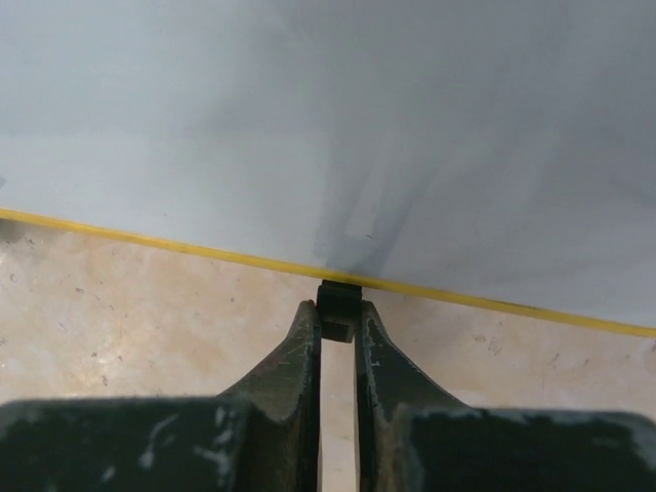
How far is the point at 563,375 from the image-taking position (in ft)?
0.537

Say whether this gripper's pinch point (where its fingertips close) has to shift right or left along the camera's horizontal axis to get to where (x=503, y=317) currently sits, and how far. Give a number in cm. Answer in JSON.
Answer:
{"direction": "right", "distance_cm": 6.0}

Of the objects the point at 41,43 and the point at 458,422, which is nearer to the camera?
the point at 458,422

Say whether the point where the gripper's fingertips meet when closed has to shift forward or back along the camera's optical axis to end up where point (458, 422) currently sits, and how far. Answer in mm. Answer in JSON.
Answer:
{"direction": "back", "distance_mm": 116}

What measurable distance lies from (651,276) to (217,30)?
0.166m

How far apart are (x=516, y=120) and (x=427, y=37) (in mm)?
38

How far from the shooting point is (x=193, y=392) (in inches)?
7.50

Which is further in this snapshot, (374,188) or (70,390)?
(70,390)

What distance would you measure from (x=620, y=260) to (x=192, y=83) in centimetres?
15.6

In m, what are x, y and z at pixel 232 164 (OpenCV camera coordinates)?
(-0.032, -0.028, 0.153)

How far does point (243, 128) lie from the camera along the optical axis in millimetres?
149

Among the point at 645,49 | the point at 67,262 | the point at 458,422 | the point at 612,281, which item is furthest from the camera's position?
the point at 67,262

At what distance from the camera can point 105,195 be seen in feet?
0.529

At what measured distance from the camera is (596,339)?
15.8 cm

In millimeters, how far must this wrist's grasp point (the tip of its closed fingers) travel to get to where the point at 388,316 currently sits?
27

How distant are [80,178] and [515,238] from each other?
0.501ft

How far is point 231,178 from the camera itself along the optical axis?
0.154 m

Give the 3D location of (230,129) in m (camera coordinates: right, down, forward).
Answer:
(-0.032, -0.039, 0.149)

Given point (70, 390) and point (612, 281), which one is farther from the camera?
point (70, 390)

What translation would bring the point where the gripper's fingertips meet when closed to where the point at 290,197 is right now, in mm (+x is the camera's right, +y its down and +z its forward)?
(-18, -38, 4)

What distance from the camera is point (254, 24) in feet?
0.458

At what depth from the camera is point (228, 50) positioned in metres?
0.143

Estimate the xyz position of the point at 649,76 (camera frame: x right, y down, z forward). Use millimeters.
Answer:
(98, -52, 128)

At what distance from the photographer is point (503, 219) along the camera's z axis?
14.6 centimetres

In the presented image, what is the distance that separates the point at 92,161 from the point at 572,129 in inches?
6.32

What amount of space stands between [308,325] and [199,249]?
68 mm

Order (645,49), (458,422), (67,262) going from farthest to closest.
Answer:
(67,262)
(645,49)
(458,422)
